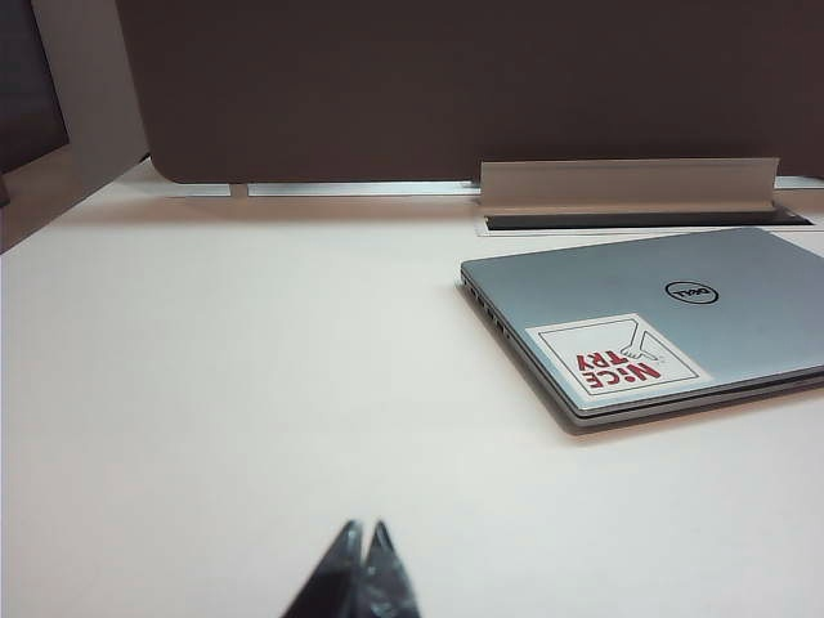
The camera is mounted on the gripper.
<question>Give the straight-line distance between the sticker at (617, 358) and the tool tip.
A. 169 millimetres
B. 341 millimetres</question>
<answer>B</answer>
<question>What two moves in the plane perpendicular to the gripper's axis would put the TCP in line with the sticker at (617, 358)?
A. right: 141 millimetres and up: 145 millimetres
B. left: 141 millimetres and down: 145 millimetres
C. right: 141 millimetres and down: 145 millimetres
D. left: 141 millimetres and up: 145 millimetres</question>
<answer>C</answer>
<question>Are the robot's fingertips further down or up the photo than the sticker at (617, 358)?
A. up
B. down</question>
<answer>B</answer>
